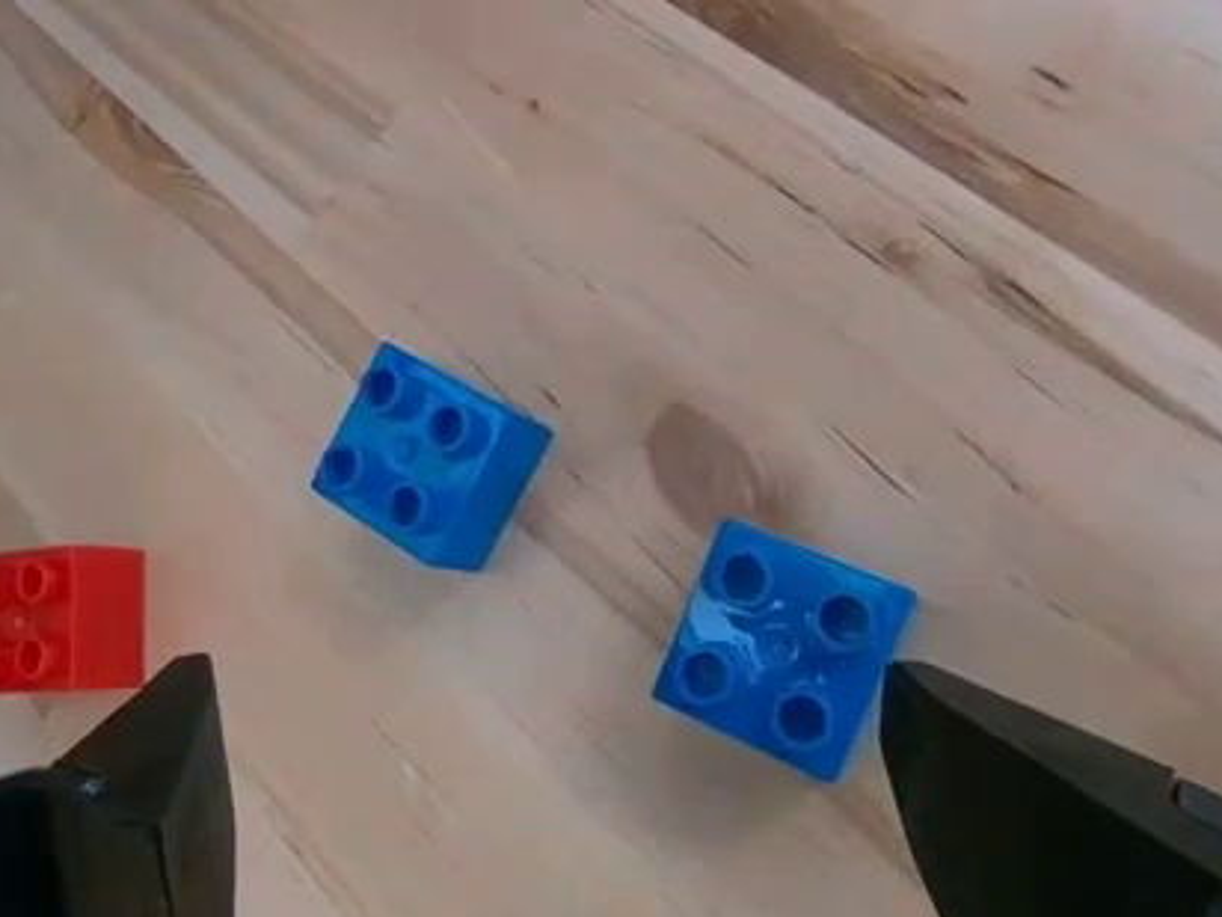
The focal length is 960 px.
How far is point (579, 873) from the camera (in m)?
0.18
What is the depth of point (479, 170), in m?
0.20
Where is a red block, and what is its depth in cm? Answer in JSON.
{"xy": [57, 597], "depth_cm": 20.6}
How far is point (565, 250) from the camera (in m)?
0.19
